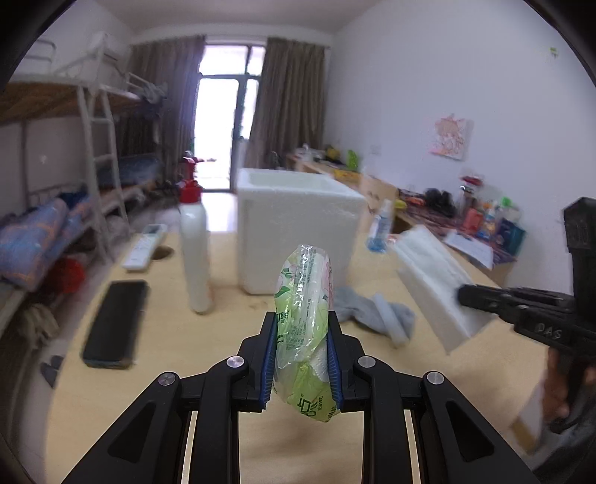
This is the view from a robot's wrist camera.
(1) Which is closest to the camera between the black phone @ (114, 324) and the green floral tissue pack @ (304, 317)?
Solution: That would be the green floral tissue pack.
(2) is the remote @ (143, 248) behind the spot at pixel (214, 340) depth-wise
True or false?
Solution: True.
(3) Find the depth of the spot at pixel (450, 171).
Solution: That's 1.21 m.
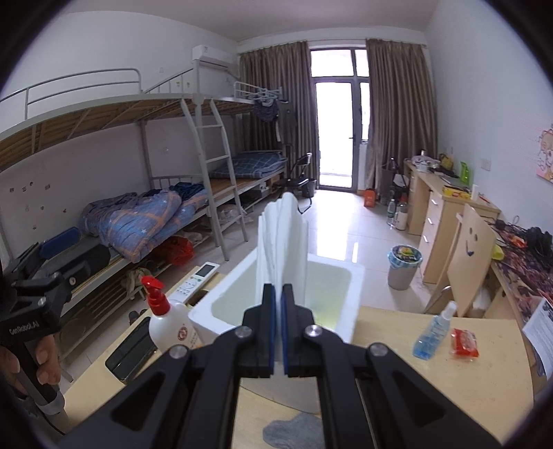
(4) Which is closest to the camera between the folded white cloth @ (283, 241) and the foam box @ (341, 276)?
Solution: That would be the folded white cloth.
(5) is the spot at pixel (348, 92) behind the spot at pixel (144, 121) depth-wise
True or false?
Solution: True.
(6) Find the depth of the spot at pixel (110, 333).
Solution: That's 1.08 m.
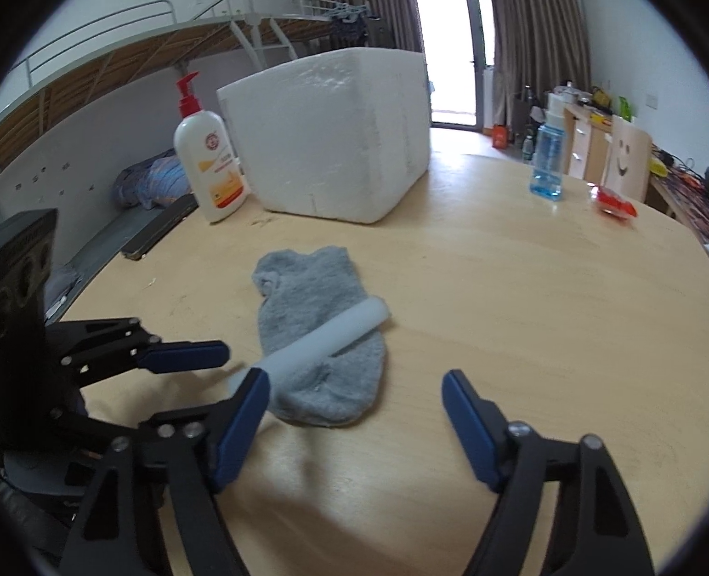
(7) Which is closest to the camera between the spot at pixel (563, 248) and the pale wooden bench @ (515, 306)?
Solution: That would be the pale wooden bench @ (515, 306).
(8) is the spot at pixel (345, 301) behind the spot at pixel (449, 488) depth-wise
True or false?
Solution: True.
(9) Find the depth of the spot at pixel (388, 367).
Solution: That's 0.16 m.
